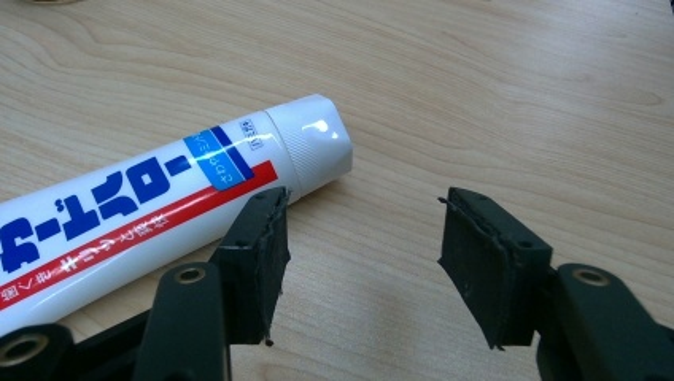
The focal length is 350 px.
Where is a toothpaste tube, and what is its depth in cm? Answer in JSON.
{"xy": [161, 197], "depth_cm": 11.8}
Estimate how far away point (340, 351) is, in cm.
12.5
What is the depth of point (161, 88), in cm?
18.7
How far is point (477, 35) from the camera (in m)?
0.233
